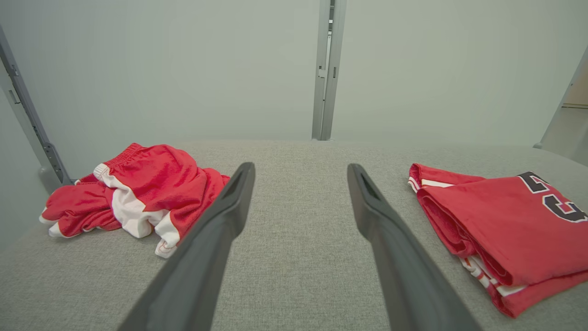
* **depth at the surface at x=145, y=34:** 67.8 cm
* **more remote of the surface at x=127, y=161 and the surface at x=217, y=51:** the surface at x=217, y=51
* **depth of the surface at x=54, y=242:** 25.8 cm
